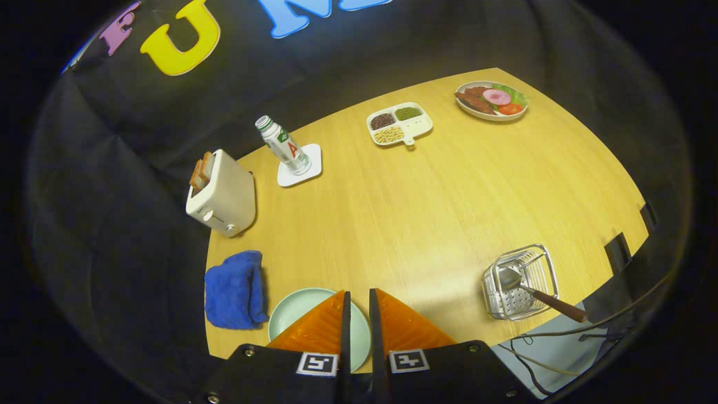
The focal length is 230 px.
Q1. Find which of the spoon near (x=510, y=278) and the white toaster near (x=225, y=199) lies farther from the camera.
A1. the white toaster

Q2. Tell me the distance from the viewpoint to the divided snack dish near (x=398, y=123).
A2. ~59.3 cm

Q3. which one is more distant the pale green plate near (x=291, y=307) or the bottle near (x=284, y=146)
A3. the bottle

Q4. Are the camera and the food plate near (x=490, y=100) separated by more than 80 cm? Return a boolean.
A4. false

Q5. what is distance of the blue cloth near (x=234, y=289) to the camera
A5. ~37.0 cm

Q6. If you measured from the camera, would pixel (x=168, y=264) or pixel (x=469, y=180) be closer?
A6. pixel (x=469, y=180)

